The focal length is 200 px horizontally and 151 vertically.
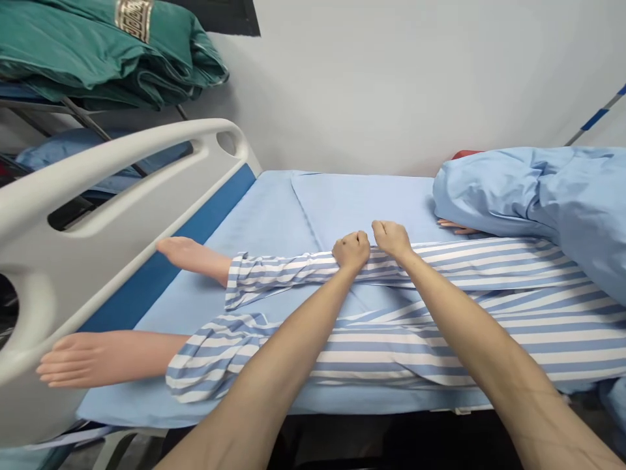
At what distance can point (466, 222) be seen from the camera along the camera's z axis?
490mm

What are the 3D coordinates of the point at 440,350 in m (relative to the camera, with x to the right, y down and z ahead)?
(0.188, 0.230, 0.264)

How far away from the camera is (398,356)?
0.271 metres

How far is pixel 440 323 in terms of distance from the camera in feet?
0.749

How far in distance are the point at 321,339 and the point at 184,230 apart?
470mm

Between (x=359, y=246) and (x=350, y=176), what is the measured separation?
22.90 inches

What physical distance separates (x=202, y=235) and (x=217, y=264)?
0.215 m

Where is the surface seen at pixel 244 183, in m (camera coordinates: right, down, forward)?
(-0.226, -0.240, 0.816)

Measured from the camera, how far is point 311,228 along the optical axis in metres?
0.619

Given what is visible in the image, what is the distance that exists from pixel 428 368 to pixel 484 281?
257 mm

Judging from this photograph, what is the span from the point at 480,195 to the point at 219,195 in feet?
2.355

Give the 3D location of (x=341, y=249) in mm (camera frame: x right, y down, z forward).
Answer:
(60, 38, 400)

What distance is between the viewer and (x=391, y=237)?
1.102 feet

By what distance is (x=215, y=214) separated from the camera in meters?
0.673

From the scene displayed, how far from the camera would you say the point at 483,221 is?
1.437 ft

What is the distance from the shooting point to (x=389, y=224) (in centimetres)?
35.6

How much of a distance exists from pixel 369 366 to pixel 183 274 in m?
0.478

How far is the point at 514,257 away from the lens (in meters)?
0.352
